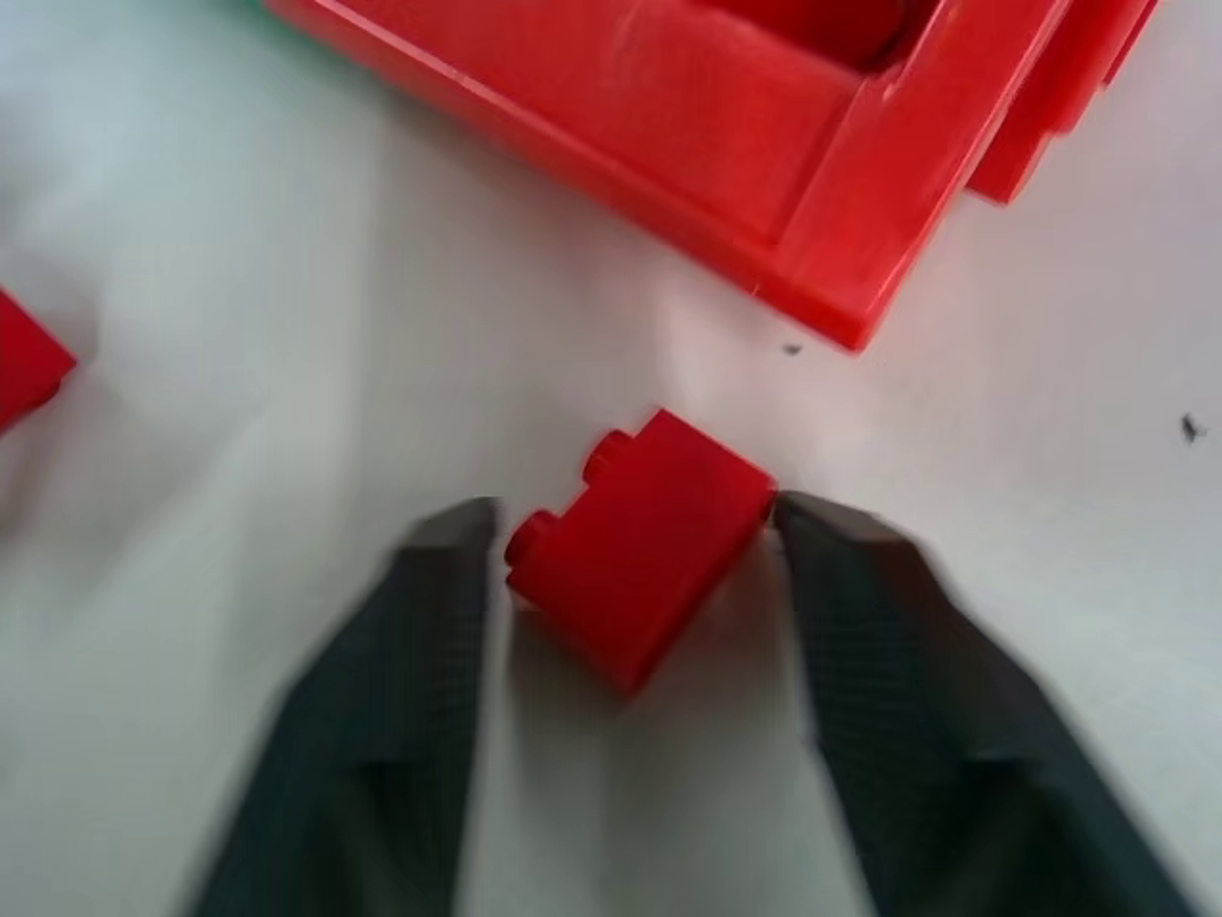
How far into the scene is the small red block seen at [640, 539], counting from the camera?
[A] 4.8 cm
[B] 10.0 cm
B
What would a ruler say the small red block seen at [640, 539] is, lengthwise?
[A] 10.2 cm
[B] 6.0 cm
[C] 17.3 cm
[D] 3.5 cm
D
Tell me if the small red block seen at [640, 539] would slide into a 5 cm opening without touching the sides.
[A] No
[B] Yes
B
